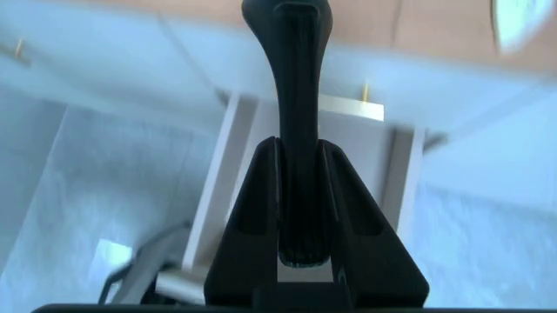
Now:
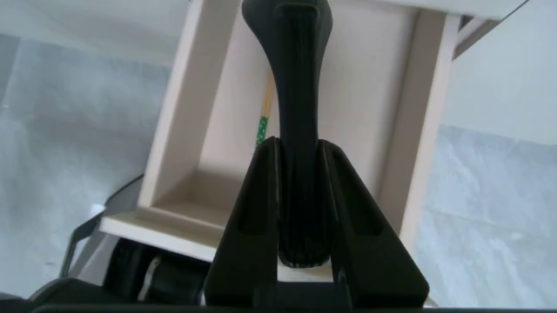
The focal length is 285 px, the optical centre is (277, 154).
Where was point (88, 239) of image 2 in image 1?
[121, 282]
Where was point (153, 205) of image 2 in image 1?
[196, 263]
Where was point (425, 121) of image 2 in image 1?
[401, 206]
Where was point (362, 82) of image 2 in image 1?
[356, 162]
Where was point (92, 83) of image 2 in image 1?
[125, 142]
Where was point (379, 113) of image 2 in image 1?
[370, 188]
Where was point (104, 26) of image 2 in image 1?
[149, 110]
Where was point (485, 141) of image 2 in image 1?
[469, 198]
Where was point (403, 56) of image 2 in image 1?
[388, 143]
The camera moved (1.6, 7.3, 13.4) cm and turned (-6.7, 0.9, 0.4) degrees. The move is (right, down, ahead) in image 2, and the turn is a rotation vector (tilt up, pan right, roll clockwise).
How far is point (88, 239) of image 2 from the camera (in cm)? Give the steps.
In image 1: (121, 282)
Lens distortion: small
Without the rotation = (121, 282) rotated by (6.7, -0.9, -0.4) degrees = (123, 246)
Shift in x = 123 - 88 = 35 px
Pixels from centre = 123 - 277 = -154 px
Depth = (focal length * move right - pixels from centre * move ahead) / shift = (285 * 1.6 - (-154) * 13.4) / 35 = (456 - (-2063.6)) / 35 = 2519.6 / 35 = 72.0 cm
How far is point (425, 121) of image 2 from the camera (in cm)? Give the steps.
In image 1: (401, 206)
Lens distortion: small
Without the rotation = (401, 206) rotated by (6.7, -0.9, -0.4) degrees = (394, 171)
Shift in y = 171 - 121 = 50 px
Pixels from centre = 171 - 154 = 17 px
Depth = (focal length * move down - pixels from centre * move ahead) / shift = (285 * 7.3 - 17 * 13.4) / 50 = (2080.5 - 227.8) / 50 = 1852.7 / 50 = 37.1 cm
